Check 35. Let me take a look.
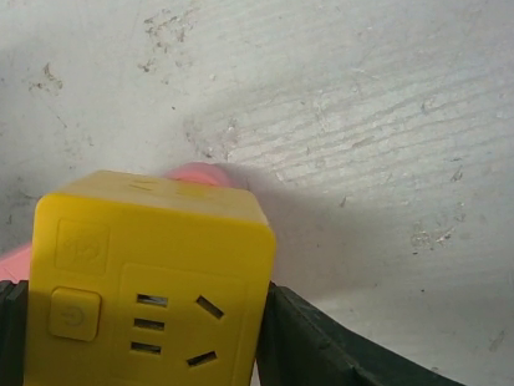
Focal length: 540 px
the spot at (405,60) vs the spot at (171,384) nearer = The spot at (171,384)
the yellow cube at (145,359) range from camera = 128 mm
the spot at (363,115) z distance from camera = 197 mm
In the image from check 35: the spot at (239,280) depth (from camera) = 128 mm
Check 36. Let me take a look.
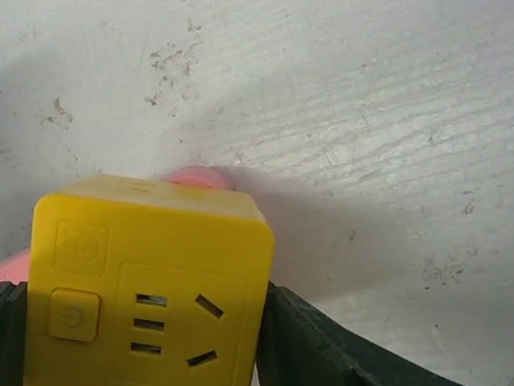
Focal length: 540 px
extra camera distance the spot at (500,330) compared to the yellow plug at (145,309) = 54 mm
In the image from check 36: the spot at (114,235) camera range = 125 mm
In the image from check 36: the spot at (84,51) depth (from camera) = 243 mm
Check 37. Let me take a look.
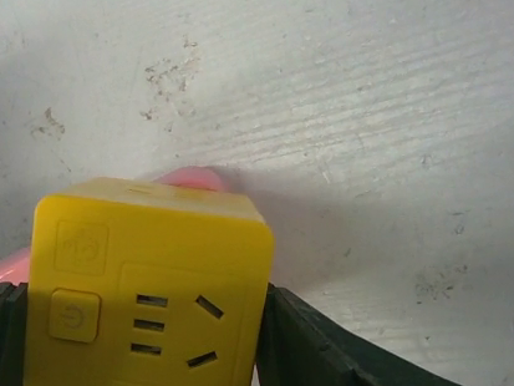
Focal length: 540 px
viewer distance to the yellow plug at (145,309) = 127 mm
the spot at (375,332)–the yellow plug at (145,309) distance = 105 mm
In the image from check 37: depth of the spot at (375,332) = 204 mm
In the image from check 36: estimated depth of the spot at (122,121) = 236 mm
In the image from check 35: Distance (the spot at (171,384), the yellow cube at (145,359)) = 9 mm
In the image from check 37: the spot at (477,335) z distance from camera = 193 mm
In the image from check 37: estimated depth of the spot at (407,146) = 196 mm
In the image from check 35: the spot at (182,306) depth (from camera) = 127 mm
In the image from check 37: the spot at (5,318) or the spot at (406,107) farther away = The spot at (406,107)
